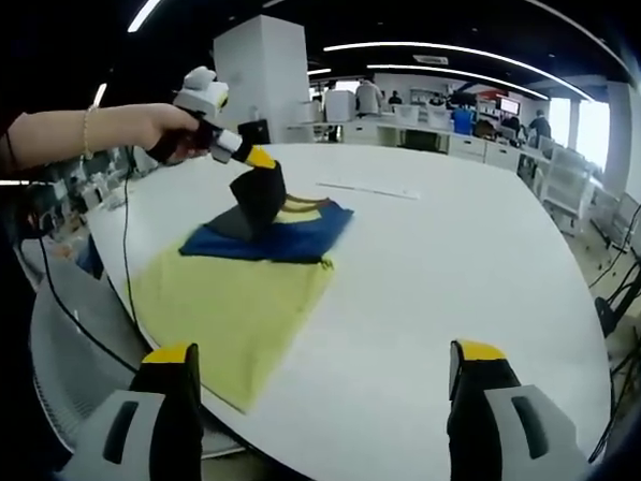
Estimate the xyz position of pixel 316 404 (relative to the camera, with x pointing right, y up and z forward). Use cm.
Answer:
(-0.5, -15.5, 17.5)

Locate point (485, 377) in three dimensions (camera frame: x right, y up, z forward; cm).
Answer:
(6.6, -5.4, 6.0)

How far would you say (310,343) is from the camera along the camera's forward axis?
23.7 centimetres

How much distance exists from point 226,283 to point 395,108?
2.430 metres

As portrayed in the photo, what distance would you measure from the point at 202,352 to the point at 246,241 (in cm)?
23.2

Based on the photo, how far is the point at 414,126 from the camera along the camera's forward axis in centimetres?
202.9

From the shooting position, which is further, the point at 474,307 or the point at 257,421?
the point at 474,307

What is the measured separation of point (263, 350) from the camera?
0.756 feet

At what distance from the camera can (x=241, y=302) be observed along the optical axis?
0.295 metres

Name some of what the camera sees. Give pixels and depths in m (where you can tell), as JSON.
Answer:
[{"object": "shirt", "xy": [273, 231]}, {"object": "pale yellow sheet", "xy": [234, 314], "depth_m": 0.278}, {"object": "desk", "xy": [457, 267], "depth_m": 0.310}]

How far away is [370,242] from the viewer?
389 millimetres

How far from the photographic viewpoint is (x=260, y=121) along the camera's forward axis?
2.615 metres

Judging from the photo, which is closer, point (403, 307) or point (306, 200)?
point (403, 307)

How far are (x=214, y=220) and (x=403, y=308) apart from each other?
44.7cm

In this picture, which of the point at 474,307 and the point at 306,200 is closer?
the point at 474,307

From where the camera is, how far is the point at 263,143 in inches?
108.13

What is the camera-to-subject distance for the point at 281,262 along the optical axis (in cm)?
36.1

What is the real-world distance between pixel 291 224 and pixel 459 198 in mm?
439
